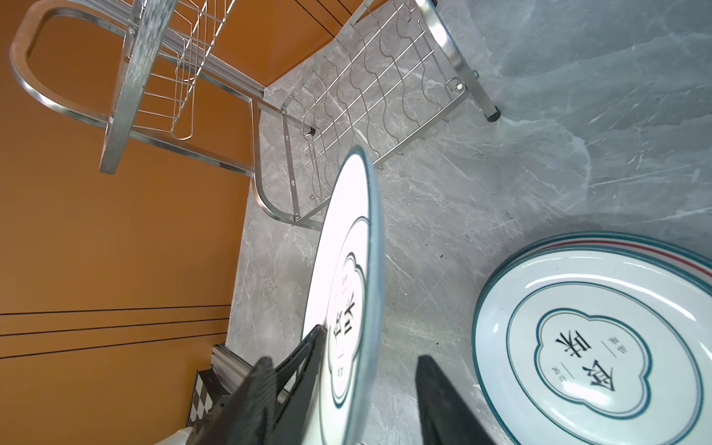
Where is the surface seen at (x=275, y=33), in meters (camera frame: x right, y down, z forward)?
(-0.197, -0.432, 0.637)

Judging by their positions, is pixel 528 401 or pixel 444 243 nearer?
pixel 528 401

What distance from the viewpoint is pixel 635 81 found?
25.8cm

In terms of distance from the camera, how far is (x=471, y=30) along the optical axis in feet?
1.248

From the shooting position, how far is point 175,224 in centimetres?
68.1

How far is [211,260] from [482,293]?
711mm

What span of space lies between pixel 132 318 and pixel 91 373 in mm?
116

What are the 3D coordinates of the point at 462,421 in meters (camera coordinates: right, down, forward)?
(0.026, 0.046, 0.068)

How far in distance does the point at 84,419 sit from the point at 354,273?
2.636ft

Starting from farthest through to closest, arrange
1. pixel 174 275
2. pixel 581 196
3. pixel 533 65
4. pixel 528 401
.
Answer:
pixel 174 275, pixel 533 65, pixel 581 196, pixel 528 401

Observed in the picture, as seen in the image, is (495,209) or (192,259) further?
(192,259)

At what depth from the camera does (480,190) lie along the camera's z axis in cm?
33.6

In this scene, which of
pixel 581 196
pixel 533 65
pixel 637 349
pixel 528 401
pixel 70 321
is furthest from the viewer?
pixel 70 321

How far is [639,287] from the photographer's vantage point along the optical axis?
8.10 inches

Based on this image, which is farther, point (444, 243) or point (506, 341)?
point (444, 243)

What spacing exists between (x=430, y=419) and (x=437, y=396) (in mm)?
11

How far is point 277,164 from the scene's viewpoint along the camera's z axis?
68.4 cm

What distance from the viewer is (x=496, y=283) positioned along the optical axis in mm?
266

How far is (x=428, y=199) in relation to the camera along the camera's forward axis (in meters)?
0.382

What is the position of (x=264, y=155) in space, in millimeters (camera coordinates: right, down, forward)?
(-257, -176, 739)

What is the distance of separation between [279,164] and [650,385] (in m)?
0.675

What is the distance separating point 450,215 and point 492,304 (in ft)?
0.401

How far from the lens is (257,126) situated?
0.469 metres
